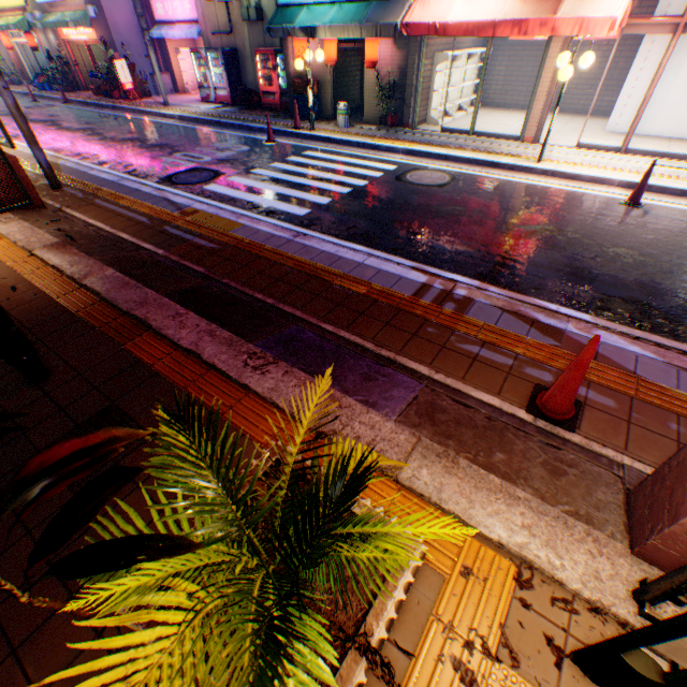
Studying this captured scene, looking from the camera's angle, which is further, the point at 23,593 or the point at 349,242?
the point at 349,242

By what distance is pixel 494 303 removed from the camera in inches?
169

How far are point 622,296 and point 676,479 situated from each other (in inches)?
148

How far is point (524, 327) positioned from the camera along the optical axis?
3.94 metres

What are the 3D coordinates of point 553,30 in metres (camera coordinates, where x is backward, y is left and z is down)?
(-7.86, -4.80, -7.16)

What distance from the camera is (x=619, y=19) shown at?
757 cm

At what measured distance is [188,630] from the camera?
3.76 ft

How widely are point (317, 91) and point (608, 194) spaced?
10.8 meters

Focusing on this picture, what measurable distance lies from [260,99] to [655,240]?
16.6 metres

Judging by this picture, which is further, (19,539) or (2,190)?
(2,190)

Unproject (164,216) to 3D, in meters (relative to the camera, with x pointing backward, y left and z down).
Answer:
(-6.53, 3.40, -2.42)

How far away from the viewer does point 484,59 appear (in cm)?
979

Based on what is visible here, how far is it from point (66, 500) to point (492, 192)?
888cm

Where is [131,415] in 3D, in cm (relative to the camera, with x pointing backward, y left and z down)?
(-288, 178, 61)

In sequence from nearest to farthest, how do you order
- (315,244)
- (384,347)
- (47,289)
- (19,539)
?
(19,539)
(384,347)
(47,289)
(315,244)

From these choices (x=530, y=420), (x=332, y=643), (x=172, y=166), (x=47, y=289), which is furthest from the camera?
(x=172, y=166)

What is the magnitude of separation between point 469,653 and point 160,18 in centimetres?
2629

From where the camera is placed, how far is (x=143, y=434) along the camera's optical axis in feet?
2.74

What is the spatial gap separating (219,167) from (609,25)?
31.5 feet

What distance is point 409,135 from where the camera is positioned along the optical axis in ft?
37.2

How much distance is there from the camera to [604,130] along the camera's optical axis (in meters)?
11.2

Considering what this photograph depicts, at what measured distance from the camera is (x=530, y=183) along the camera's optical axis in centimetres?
831

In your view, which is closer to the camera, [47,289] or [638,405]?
[638,405]
